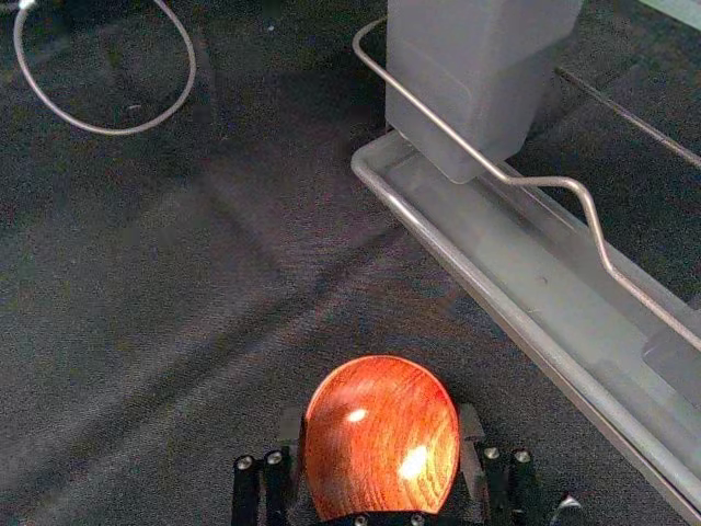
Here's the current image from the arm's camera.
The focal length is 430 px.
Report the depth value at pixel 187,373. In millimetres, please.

221 millimetres.

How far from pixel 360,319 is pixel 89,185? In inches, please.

8.1 inches.

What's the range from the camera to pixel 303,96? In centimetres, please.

30.0 centimetres.

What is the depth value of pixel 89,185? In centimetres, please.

28.5 centimetres.

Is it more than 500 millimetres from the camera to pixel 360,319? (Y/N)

N.

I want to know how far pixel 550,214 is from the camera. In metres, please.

0.234 metres.

